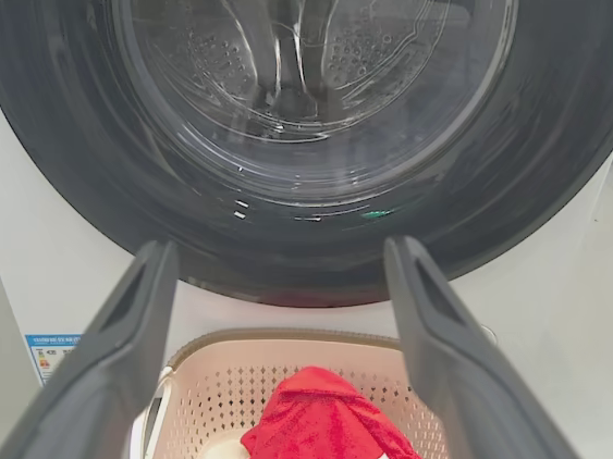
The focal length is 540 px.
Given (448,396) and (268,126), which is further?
(268,126)

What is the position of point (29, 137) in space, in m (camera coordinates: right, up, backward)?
(-0.209, 0.068, -0.390)

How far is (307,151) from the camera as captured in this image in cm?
48.8

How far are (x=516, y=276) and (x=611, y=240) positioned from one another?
52.0 centimetres

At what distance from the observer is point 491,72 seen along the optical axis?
0.41 m

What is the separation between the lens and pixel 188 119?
453 mm

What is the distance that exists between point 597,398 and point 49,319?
2.075 ft

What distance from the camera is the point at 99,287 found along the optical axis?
1.678 ft

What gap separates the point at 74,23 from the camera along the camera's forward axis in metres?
0.36

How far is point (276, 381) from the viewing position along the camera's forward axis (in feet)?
1.91

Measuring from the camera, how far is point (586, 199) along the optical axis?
19.93 inches

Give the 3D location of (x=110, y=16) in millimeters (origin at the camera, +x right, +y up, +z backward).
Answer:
(-146, 157, -377)

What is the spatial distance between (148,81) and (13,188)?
5.87 inches

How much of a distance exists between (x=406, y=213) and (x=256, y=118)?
0.16 metres

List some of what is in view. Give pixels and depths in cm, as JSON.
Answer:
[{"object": "cream basket", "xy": [185, 433], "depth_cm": 53.6}]

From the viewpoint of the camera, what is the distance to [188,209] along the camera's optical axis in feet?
1.44

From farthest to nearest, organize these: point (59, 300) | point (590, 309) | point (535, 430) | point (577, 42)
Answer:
point (590, 309)
point (59, 300)
point (577, 42)
point (535, 430)

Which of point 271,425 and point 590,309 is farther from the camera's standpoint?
point 590,309
